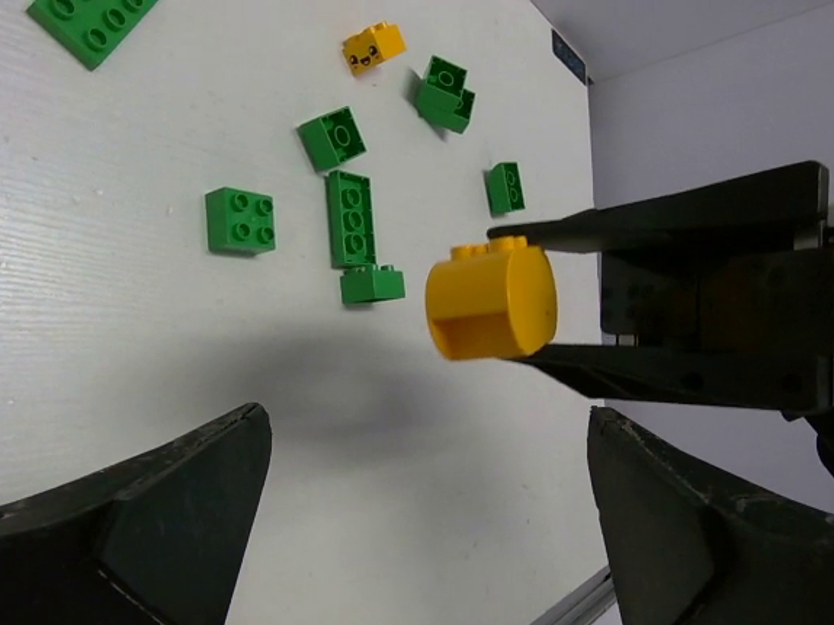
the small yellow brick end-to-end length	4.4cm.
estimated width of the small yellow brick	2.4cm.
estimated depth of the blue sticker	74.8cm.
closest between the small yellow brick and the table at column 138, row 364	The table.
